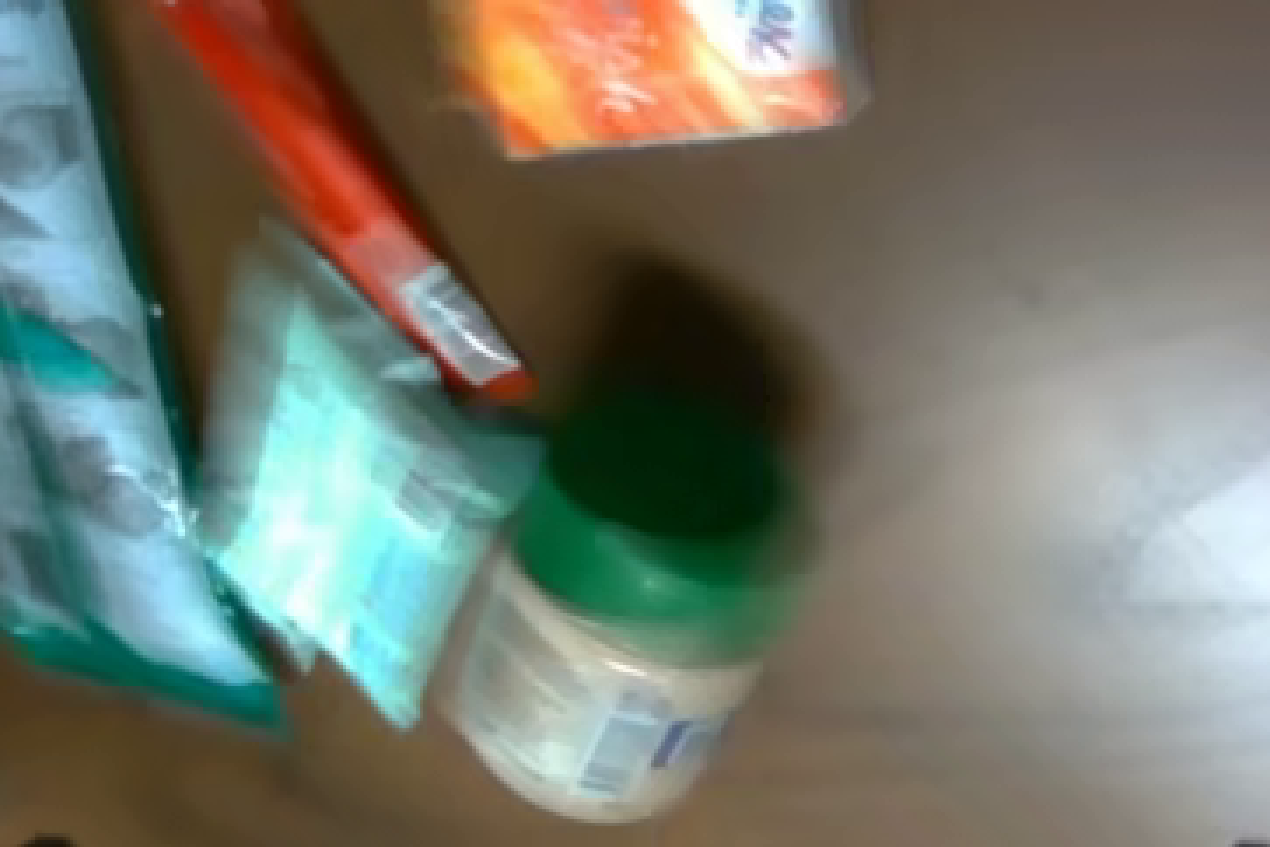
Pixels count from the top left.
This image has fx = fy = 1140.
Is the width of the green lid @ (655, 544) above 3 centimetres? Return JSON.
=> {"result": true}
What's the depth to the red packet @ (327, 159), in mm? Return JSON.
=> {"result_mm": 275}
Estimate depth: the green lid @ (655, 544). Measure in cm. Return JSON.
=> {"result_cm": 22.4}
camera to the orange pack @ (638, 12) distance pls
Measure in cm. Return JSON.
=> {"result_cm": 20.5}
